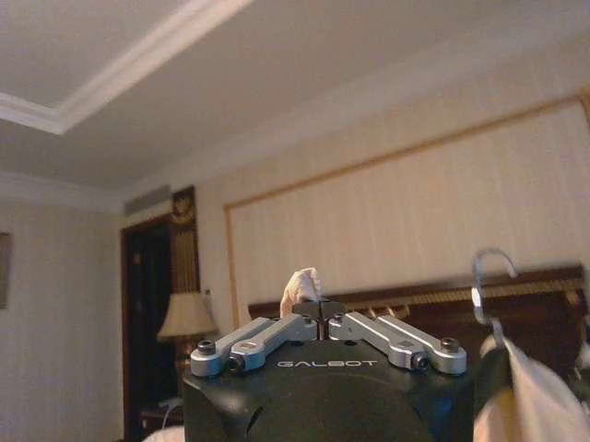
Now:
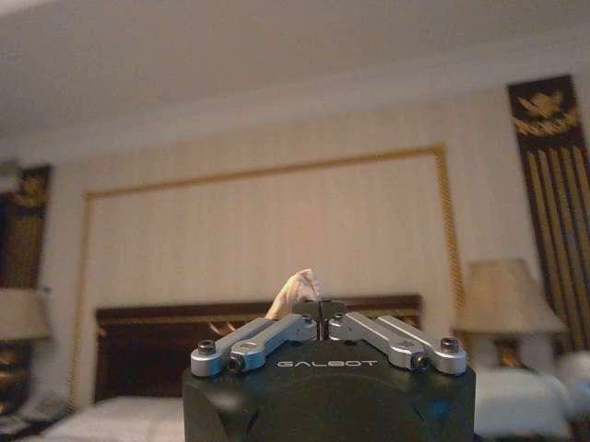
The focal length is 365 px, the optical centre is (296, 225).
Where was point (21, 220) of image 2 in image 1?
[180, 235]
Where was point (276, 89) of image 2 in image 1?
[380, 73]
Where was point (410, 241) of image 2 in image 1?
[559, 206]
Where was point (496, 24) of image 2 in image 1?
out of view
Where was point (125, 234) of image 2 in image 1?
[262, 237]
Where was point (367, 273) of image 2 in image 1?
[510, 246]
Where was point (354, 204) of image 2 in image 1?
[484, 176]
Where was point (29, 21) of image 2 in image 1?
[167, 72]
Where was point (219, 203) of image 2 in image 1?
[342, 196]
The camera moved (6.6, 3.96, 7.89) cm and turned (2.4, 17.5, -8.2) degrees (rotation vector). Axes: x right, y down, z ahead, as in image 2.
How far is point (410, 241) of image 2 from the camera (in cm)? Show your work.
Same point in image 1: (559, 206)
Lens distortion: small
Corrected for the turn = (559, 206) rotated by (-2.4, -17.5, 8.2) degrees = (416, 248)
Shift in y = 248 - 241 = 7 px, too small to triangulate
Depth by eye ≈ 194.8 cm
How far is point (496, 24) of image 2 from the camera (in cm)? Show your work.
Same point in image 1: out of view, so can't triangulate
Depth by eye ≈ 189.1 cm
